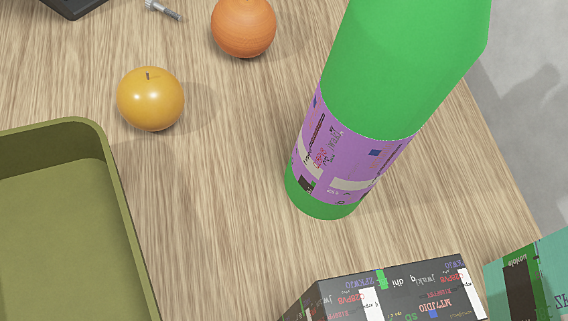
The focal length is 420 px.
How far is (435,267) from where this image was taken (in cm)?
23.7

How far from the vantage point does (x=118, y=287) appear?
362 mm

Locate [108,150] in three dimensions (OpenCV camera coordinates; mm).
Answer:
(-150, -9, 354)

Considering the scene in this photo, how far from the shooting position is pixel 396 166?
48.2 centimetres

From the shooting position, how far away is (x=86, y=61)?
47.9 cm

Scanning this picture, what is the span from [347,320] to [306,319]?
4.1 centimetres

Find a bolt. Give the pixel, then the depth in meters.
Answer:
(160, 7), 0.525 meters

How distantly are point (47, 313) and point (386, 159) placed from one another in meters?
0.304

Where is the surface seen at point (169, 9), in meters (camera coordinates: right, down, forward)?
(-0.145, -0.191, 0.527)

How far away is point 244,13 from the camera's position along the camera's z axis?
464 mm

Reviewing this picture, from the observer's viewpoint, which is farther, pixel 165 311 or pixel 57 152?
pixel 57 152

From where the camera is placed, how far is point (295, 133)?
48.0 centimetres

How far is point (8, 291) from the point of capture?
0.345 metres

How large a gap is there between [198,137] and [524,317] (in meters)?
0.357

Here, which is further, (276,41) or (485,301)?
(276,41)

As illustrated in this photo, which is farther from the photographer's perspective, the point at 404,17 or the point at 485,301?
the point at 485,301

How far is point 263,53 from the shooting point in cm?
53.4

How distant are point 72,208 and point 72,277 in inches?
2.60
